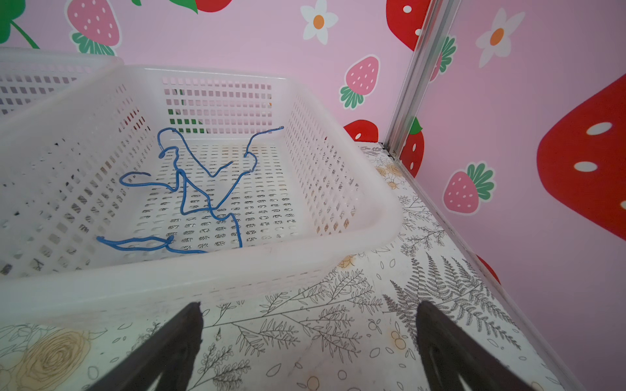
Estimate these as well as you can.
Find: distance between gripper tips and the white basket @ x=311, y=217.
155 mm, roughly.
